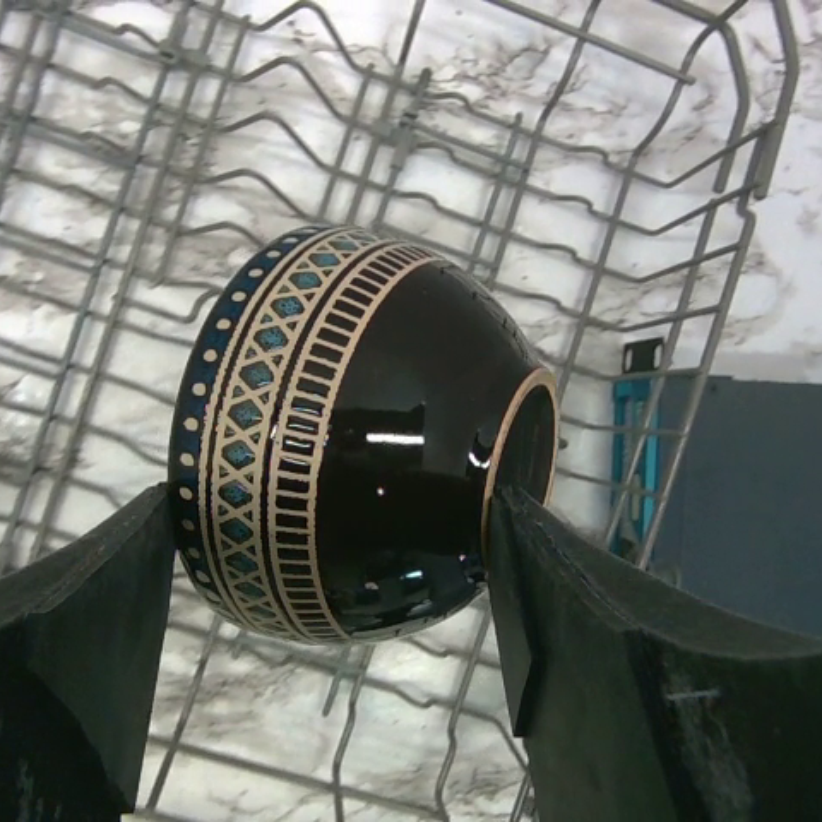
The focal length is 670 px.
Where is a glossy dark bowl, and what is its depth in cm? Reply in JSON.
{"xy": [362, 393], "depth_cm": 12.5}
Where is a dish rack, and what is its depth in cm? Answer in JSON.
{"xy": [50, 175], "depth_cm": 35.2}
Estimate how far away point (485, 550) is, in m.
0.140
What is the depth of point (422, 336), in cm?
13.2
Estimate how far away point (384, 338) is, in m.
0.128
